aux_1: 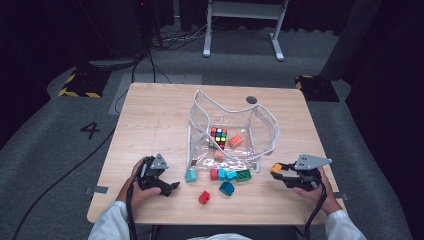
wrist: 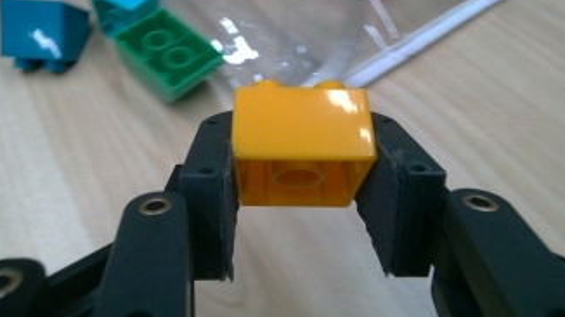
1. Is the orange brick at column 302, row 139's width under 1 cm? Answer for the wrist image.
no
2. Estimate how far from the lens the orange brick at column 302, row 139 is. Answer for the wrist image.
7.8 cm or so.
